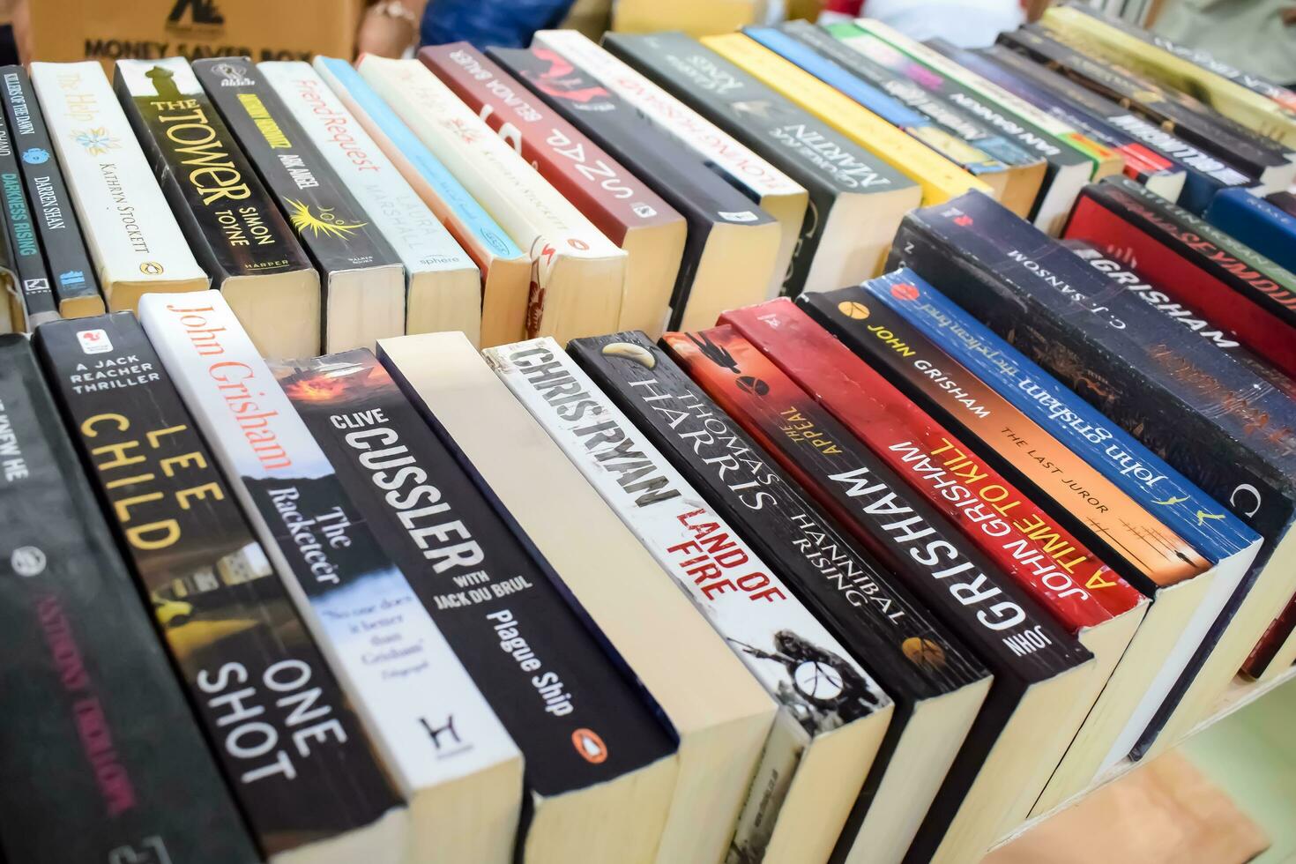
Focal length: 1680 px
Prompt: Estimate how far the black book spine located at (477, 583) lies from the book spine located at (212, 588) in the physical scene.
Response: 72 millimeters

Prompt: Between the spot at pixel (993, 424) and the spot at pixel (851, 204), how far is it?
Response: 130 millimeters

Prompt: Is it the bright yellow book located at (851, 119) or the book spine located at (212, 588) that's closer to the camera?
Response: the book spine

